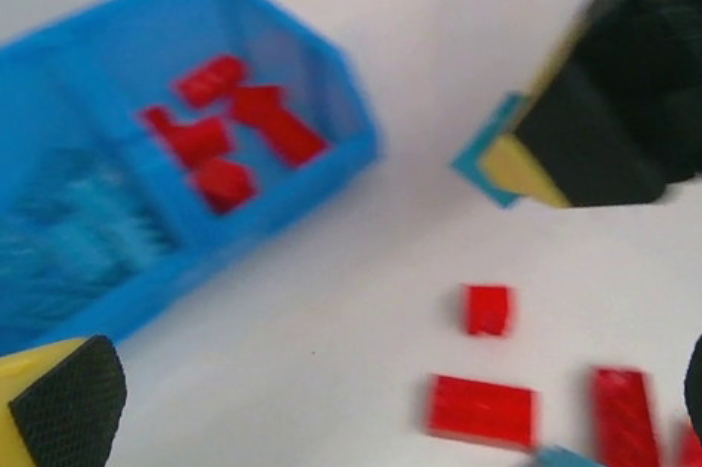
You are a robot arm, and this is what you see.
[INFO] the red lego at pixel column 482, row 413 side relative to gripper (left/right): Right
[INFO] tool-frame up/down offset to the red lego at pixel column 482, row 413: Down: 0.22 meters
